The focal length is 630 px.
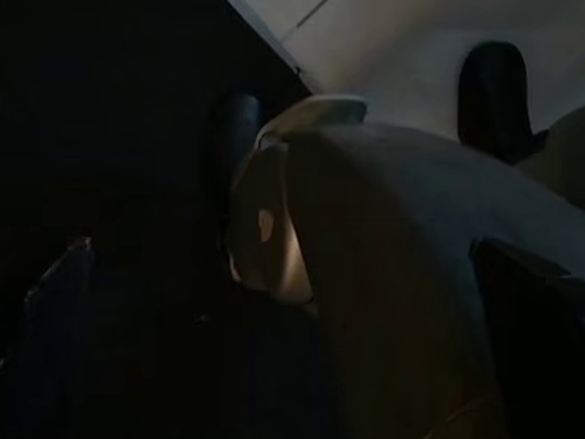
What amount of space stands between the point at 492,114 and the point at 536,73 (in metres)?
0.07

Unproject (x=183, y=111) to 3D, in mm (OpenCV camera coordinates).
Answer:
(-106, -105, 607)

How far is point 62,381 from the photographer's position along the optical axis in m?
0.09

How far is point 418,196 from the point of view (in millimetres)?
156

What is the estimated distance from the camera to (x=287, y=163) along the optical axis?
0.28 meters

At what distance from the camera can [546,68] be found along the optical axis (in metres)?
0.65

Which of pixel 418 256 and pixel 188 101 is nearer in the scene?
pixel 418 256

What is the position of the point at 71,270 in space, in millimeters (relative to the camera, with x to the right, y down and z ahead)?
(-36, 8, 99)

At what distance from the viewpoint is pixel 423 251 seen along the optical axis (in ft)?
0.46

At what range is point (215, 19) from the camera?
59.8 centimetres

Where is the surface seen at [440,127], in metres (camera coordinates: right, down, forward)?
(0.150, -0.094, 0.655)

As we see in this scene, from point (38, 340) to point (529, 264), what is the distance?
0.07 m

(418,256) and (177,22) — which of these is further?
(177,22)

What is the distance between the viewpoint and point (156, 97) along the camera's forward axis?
598 millimetres

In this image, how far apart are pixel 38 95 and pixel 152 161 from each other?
0.12 metres

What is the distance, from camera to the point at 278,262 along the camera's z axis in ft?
0.98

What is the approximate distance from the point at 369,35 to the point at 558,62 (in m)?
0.20

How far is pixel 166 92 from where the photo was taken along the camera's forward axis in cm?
59.9

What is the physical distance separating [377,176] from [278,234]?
0.13m

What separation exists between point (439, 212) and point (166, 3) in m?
0.51
